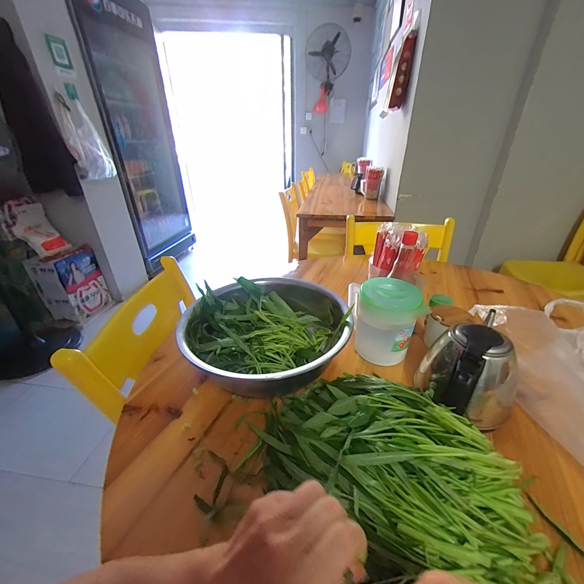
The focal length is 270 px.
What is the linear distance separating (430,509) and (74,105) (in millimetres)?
1911

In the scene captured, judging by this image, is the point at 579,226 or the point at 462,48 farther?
the point at 579,226

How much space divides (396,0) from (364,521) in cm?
230.9

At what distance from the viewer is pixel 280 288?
644mm

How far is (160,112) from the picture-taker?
1.883 m

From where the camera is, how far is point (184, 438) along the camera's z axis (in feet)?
1.331

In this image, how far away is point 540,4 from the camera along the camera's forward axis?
963 mm

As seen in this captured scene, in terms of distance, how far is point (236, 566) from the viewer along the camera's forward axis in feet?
0.620

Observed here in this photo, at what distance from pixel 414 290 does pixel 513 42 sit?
126.3cm

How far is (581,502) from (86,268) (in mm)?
1979

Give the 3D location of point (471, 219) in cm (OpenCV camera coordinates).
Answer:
(97.1, -39.2, 147.2)

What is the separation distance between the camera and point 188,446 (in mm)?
396

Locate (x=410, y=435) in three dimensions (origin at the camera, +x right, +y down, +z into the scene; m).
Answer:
(0.138, 0.167, 0.317)

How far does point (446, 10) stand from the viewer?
39.84 inches

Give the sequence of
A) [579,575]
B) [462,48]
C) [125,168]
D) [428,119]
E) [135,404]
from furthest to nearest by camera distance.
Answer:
[125,168] → [428,119] → [462,48] → [135,404] → [579,575]

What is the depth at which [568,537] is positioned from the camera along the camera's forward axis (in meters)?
0.308

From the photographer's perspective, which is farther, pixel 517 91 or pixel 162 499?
pixel 517 91

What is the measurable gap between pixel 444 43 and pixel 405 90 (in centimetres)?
24.7

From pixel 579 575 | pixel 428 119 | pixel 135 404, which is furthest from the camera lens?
pixel 428 119

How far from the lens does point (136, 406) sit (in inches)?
17.87

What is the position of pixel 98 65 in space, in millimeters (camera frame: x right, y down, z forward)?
(-1001, -1172, 1408)

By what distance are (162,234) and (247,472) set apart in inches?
81.01

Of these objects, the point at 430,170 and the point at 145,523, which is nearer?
the point at 145,523
